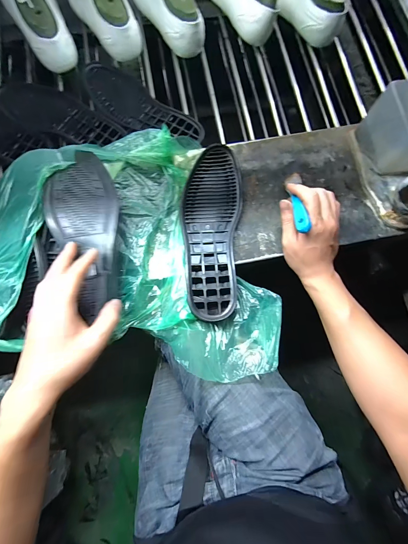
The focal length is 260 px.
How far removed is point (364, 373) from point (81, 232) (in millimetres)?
447

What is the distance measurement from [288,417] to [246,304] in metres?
0.187

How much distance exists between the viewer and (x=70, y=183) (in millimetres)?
395

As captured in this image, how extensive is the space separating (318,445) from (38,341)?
1.422ft

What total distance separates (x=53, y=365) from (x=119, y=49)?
61.9 cm

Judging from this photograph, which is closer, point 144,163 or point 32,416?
point 32,416

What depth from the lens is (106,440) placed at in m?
1.013

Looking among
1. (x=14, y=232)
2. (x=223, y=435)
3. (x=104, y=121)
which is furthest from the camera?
(x=104, y=121)

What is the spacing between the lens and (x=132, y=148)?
455 mm

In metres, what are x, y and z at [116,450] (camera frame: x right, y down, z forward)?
(-0.333, 0.680, 1.008)

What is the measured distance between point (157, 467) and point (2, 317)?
33.3 centimetres

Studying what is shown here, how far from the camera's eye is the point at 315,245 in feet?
1.284

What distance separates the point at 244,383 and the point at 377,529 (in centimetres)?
93.4

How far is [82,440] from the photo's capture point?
1.003 metres

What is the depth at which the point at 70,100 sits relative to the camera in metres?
0.537

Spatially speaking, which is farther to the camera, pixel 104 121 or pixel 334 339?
pixel 104 121

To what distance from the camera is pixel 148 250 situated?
0.441 m

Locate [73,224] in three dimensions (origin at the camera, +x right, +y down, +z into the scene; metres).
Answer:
(-0.187, -0.068, 0.374)

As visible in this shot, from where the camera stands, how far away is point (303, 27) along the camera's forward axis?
0.590m

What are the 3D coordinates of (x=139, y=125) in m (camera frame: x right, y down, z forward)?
(-0.132, -0.301, 0.532)

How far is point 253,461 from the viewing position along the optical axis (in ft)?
1.317

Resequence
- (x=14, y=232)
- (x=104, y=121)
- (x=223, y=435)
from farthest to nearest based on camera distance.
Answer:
1. (x=104, y=121)
2. (x=223, y=435)
3. (x=14, y=232)
